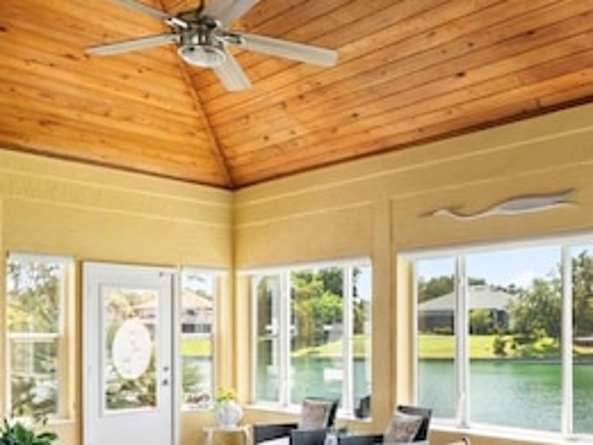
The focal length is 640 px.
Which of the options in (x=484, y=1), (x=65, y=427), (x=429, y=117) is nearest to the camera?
(x=484, y=1)

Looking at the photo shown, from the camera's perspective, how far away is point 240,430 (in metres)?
7.36

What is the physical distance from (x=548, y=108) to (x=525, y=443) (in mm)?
2658

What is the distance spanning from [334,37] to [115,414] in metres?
4.31

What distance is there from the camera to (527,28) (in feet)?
14.4

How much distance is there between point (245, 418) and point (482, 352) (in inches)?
131

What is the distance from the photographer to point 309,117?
21.2ft

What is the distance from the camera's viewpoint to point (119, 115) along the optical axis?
23.0 feet

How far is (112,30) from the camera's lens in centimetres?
629

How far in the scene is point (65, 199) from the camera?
715 centimetres

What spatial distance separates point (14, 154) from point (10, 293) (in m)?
1.28

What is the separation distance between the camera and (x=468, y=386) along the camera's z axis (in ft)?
18.0

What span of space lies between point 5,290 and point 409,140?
3934mm

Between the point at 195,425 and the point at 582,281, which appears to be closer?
the point at 582,281

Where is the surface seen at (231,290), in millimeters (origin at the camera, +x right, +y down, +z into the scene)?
(-693, 847, 8110)

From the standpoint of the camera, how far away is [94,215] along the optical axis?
7276mm

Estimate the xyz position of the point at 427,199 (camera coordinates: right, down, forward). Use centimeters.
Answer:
(121, -21, 585)

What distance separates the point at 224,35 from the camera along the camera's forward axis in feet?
12.0

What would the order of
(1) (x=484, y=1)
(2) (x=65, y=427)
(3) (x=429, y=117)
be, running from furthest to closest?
(2) (x=65, y=427) → (3) (x=429, y=117) → (1) (x=484, y=1)

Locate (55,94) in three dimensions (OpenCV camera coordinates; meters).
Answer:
(-1.98, -1.05, 6.71)

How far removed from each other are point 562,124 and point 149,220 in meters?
4.56

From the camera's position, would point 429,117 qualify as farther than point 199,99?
No

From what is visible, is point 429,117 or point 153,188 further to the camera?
point 153,188
